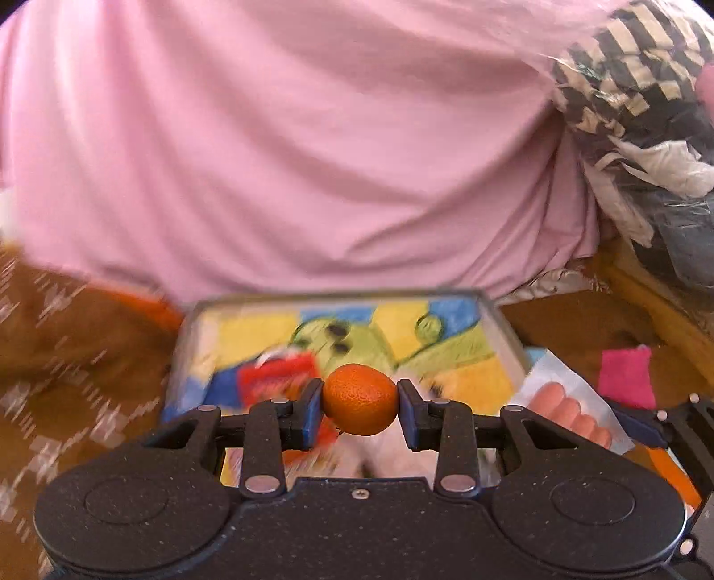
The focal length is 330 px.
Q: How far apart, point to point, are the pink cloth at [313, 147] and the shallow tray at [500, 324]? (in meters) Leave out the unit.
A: 0.291
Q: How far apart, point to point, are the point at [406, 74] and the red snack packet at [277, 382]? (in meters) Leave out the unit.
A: 0.374
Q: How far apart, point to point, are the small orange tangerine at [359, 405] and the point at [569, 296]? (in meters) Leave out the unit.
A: 0.380
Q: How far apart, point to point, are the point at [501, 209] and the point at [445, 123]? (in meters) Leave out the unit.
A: 0.140
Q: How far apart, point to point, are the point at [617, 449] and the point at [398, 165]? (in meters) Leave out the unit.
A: 0.345
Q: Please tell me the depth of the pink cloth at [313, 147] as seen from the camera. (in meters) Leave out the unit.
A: 0.326
